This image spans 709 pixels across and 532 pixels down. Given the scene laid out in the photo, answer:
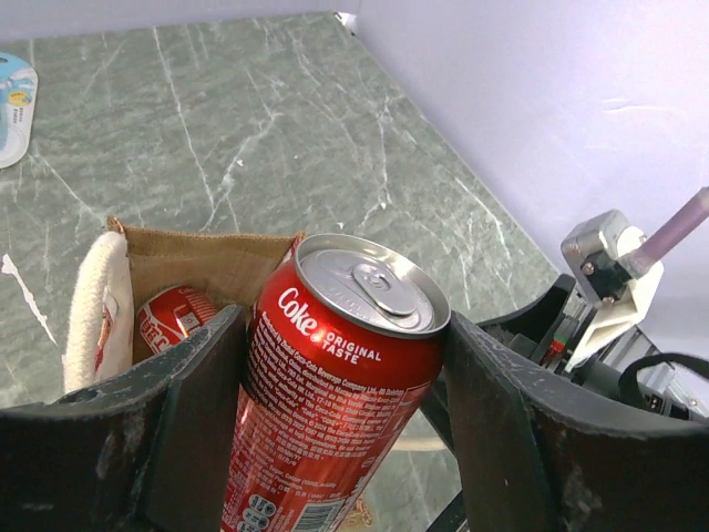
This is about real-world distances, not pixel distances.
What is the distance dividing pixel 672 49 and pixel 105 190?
65.2cm

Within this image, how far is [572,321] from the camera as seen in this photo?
23.9 centimetres

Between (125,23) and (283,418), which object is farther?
(125,23)

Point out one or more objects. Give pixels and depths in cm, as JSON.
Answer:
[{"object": "bag", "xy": [211, 266], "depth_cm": 35.5}, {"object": "red Coke can", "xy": [338, 377], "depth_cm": 11.3}]

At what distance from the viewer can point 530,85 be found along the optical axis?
0.62 meters

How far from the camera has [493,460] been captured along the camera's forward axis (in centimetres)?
9.6

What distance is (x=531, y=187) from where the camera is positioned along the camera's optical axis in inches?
26.98

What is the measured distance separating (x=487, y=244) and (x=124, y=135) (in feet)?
1.62

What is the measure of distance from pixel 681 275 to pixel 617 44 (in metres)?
0.31

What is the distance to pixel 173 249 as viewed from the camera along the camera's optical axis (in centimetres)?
31.2

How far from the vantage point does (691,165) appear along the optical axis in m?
0.52

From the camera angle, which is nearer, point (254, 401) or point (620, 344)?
point (254, 401)

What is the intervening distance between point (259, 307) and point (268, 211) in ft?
1.34

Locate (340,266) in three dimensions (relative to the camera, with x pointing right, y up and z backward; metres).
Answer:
(-0.004, 0.001, -0.136)

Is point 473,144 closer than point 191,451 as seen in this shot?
No

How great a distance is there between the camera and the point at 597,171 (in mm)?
603

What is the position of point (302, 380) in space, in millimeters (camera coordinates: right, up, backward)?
(-13, -29, -115)

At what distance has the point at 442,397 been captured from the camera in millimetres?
269
